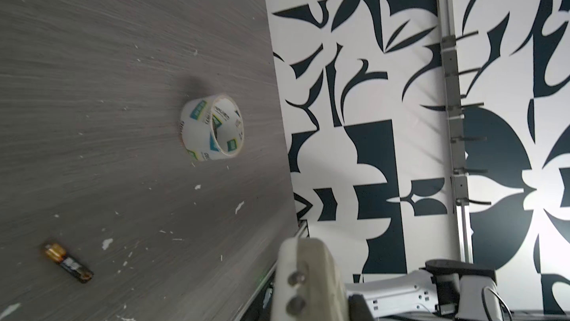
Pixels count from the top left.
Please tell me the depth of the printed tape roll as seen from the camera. approx. 34.7 cm
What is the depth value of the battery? approx. 20.7 cm
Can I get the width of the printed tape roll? approx. 9.6 cm
